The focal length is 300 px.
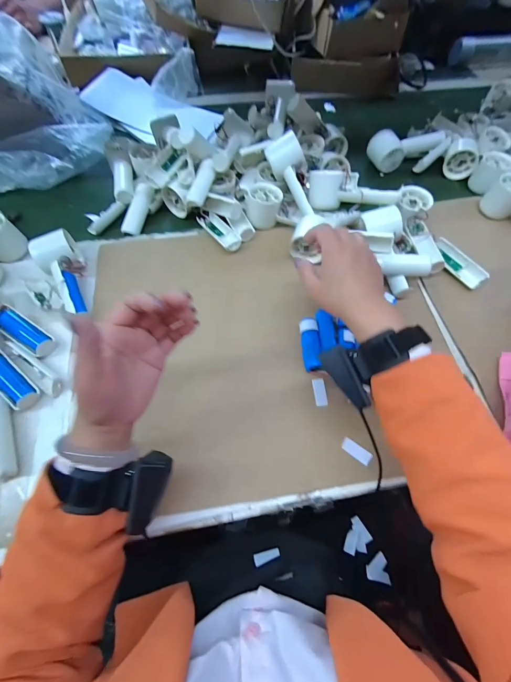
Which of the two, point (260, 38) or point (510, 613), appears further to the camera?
point (260, 38)

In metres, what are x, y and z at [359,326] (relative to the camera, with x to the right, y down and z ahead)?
(0.104, -0.015, 0.297)

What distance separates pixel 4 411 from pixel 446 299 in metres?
0.642

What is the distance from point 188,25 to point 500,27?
81.5 centimetres

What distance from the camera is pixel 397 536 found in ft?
1.491

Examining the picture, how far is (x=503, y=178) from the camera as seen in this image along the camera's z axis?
50.5 centimetres

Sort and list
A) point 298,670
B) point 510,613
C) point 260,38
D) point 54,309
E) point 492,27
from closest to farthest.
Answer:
point 510,613 → point 298,670 → point 54,309 → point 260,38 → point 492,27

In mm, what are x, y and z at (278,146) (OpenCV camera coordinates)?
(37, -316, 481)

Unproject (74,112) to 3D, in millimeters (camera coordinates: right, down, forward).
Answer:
(-392, -495, 640)

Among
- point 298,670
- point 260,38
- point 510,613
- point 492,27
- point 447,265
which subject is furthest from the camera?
point 492,27

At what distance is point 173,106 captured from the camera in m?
0.696

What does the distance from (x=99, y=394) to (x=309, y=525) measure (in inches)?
15.94

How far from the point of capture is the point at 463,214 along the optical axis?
55.7 cm

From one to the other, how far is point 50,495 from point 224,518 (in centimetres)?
17.6

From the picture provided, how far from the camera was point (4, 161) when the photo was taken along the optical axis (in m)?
0.481

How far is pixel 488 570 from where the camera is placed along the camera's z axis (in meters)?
0.217

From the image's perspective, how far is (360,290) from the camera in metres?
0.302

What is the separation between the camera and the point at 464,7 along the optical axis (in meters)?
0.778

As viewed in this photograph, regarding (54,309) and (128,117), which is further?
(128,117)

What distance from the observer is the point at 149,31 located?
29.84 inches

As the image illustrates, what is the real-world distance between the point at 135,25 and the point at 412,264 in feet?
3.065

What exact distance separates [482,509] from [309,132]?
2.095ft

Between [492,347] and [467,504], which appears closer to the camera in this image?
[467,504]
